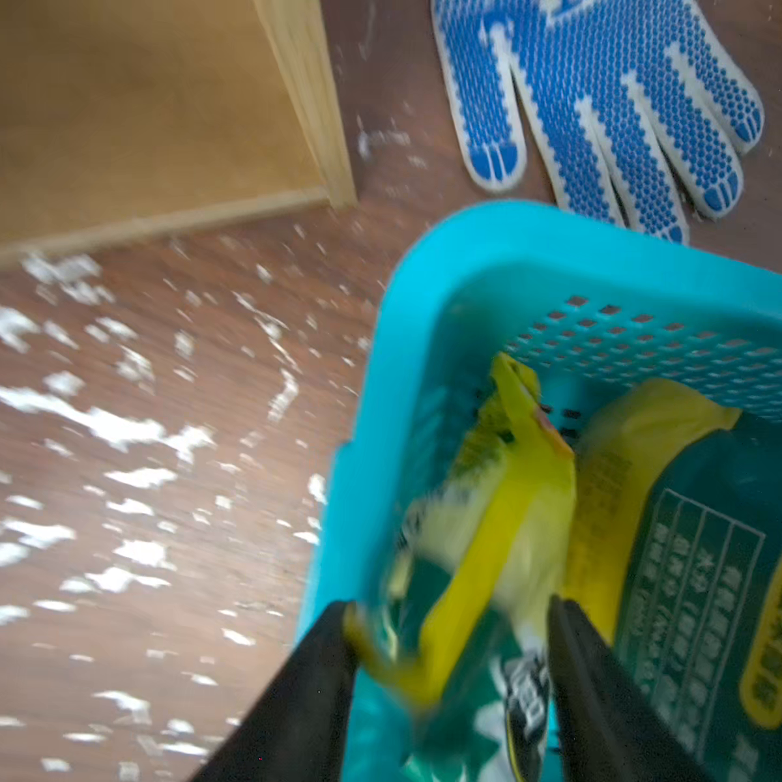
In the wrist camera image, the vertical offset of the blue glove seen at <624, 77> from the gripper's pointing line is twelve centimetres up.
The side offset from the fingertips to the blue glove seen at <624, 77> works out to nine centimetres right.
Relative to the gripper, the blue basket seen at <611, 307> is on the right.
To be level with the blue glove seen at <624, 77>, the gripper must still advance nineteen centimetres.
